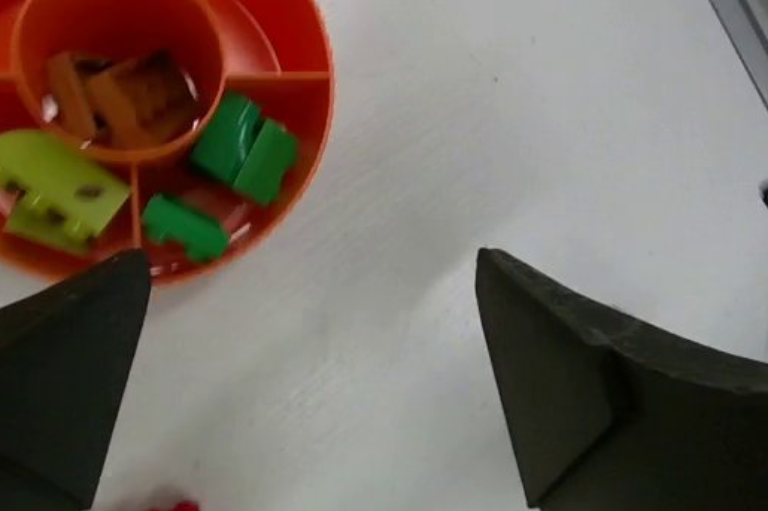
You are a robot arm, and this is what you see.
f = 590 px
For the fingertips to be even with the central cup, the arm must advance 9.9 centimetres.
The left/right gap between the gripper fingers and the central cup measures 7.0 centimetres to the left.
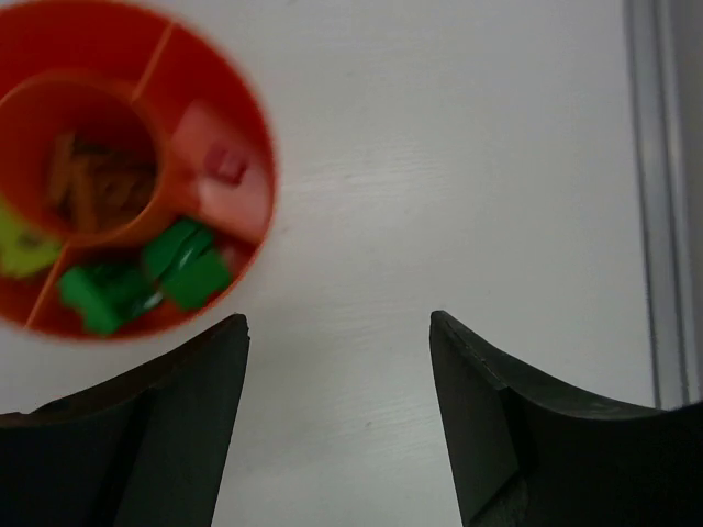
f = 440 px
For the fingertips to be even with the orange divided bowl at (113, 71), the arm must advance 14.2 centimetres.
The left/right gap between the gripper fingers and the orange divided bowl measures 12.0 centimetres to the left.
